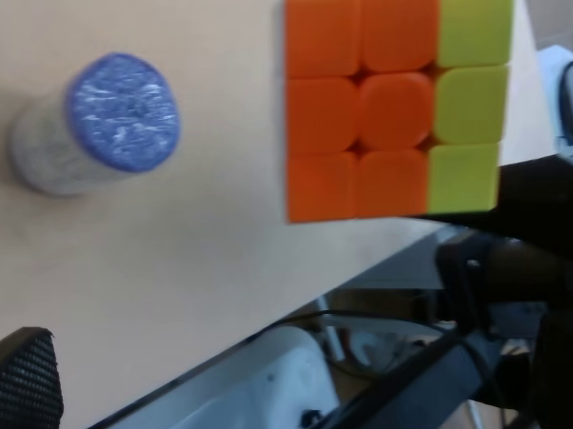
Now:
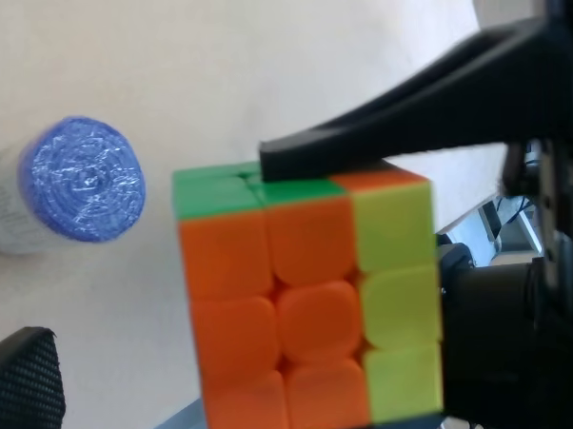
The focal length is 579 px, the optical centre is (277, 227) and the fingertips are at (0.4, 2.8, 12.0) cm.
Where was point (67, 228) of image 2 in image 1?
[105, 155]
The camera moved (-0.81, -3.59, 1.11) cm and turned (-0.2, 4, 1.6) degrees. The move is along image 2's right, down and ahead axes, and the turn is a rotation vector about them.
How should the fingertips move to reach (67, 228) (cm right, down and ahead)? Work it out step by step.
Match in image 1: (105, 155)
Lens distortion: small
Corrected for the turn = (105, 155) rotated by (0.2, -4, -1.6) degrees = (58, 157)
Parallax in y = 157 - 228 = -71 px
Pixels from centre = 157 - 227 = -70 px
Depth = (focal length × move down - pixels from centre × move ahead) / parallax = (579 × (-3.59) - (-70) × 1.11) / (-71) = (-2078.61 - (-77.7)) / (-71) = -2000.91 / (-71) = 28.2 cm
Right of the camera = (x - centre x) × depth / focal length = (67 - 277) × 28.2 / 579 = -10.2 cm
Down from the camera = (y - centre y) × depth / focal length = (228 - 227) × 28.2 / 579 = 0.0 cm
From the fingertips = (right, down, depth) - fingertips = (-10.2, 0.0, 28.2) - (0.4, 2.8, 12.0) = (-10.6, -2.8, 16.2) cm
Would closing now pinch that exact spot? no
